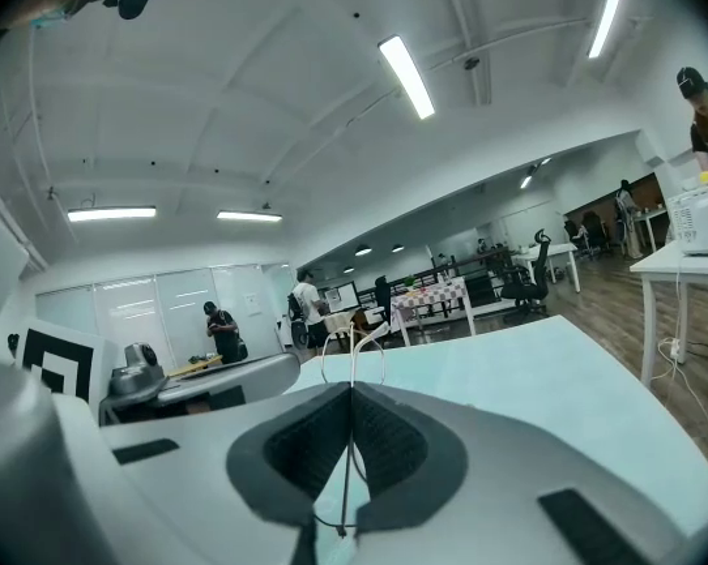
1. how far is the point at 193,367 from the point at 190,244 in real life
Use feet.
7.7ft
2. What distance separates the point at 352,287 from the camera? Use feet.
10.5ft
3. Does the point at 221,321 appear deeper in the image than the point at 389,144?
nope
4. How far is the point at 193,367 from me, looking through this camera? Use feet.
6.8ft
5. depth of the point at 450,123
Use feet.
8.6ft
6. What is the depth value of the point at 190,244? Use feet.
10.2ft
